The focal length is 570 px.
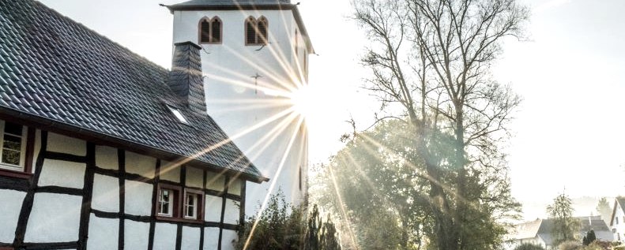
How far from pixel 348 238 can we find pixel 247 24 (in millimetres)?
9330

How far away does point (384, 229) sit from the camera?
86.0 feet

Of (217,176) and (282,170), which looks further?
(282,170)

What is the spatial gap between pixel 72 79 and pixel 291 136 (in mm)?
11396

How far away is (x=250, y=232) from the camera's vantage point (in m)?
15.2

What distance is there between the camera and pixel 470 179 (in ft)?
75.0

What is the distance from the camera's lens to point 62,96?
10418mm

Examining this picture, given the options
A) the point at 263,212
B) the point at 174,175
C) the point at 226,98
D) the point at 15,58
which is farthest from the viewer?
the point at 226,98

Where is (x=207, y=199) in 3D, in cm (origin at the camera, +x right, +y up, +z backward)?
(-239, -176, -1405)

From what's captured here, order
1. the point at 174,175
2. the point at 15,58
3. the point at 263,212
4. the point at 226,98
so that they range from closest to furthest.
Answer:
1. the point at 15,58
2. the point at 174,175
3. the point at 263,212
4. the point at 226,98

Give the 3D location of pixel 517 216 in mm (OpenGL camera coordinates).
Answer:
(10587, -4734, -28052)

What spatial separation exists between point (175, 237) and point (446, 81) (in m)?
13.4

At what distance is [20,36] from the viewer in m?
11.7

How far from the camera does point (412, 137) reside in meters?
23.5

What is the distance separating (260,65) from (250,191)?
4.87 metres

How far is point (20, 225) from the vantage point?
9.09m

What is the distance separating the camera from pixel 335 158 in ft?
104

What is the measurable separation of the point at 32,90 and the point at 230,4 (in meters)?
12.7

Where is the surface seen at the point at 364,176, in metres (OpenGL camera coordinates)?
(2.77, -2.59, -28.70)

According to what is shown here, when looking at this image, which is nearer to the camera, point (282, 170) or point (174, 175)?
point (174, 175)

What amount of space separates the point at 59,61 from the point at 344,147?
19.8 m

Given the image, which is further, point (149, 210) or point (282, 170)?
point (282, 170)

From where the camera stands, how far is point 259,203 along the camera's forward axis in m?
17.2
